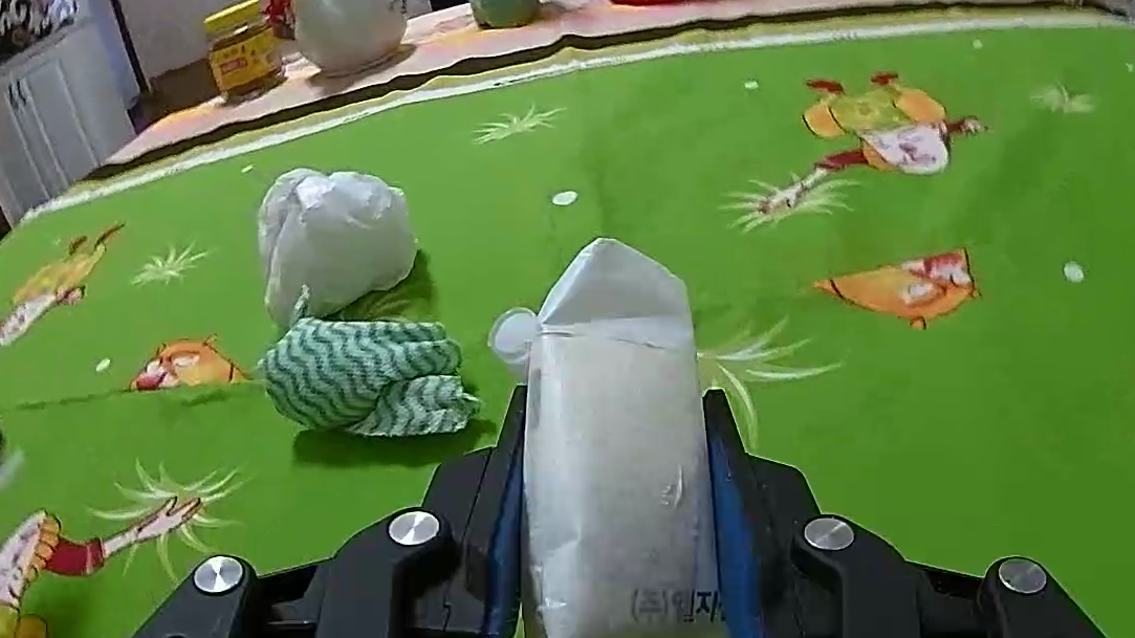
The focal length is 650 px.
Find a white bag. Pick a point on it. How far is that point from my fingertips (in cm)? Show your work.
Where the fingertips would meet: pixel (618, 429), depth ≈ 12.9 cm
White bag: pixel (621, 573), depth ≈ 8.2 cm
Forward = object depth - fingertip depth = 8.2 - 12.9 = -4.7 cm
Right of the fingertips ≈ 0.0 cm
Down from the fingertips ≈ 0.8 cm
Straight-line distance = sqrt(forward^2 + right^2 + down^2) = sqrt((-4.7)^2 + 0.0^2 + 0.8^2) = 4.8 cm
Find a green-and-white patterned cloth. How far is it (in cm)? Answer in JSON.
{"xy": [384, 379], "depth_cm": 20.5}
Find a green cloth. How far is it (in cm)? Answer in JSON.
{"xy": [1029, 421], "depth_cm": 17.2}
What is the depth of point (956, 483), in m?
0.16
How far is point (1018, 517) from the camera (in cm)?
14.6
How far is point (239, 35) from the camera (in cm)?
63.1
